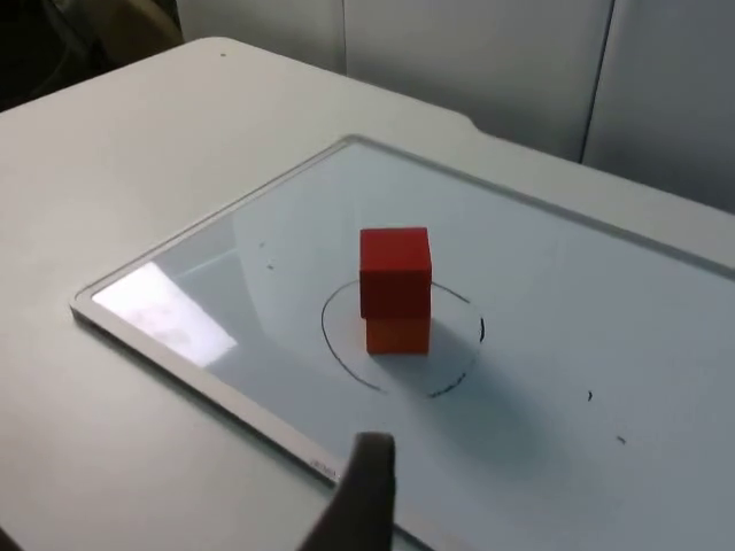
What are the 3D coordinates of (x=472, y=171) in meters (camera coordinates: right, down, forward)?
(0.119, -0.139, 0.784)

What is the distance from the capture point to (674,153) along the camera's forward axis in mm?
789

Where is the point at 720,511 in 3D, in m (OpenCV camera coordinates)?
(0.224, 0.137, 0.446)

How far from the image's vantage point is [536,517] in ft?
1.453

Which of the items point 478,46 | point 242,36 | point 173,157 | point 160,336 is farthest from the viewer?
point 242,36

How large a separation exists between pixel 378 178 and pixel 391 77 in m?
0.314

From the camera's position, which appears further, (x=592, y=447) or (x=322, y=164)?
(x=322, y=164)

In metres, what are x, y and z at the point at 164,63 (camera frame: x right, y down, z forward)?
(-0.294, -0.339, 1.030)

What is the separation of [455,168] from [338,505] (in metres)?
0.724

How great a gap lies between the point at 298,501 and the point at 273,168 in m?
0.442

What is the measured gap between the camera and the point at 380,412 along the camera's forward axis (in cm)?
50.5

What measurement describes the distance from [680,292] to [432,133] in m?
0.371

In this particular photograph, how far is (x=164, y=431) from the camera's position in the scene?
50.3cm

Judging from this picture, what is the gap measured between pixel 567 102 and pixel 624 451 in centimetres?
50.3

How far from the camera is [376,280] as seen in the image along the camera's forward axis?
0.485 meters

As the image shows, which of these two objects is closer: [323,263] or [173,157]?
[323,263]

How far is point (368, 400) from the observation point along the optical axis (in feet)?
1.689

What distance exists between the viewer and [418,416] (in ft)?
1.651

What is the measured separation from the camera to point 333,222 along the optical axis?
0.697 metres

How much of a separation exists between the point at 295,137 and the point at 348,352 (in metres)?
0.391

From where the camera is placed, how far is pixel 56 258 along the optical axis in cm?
65.9

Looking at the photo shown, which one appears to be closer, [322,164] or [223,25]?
[322,164]

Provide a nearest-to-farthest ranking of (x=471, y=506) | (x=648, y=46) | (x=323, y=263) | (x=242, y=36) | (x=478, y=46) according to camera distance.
(x=471, y=506), (x=323, y=263), (x=648, y=46), (x=478, y=46), (x=242, y=36)
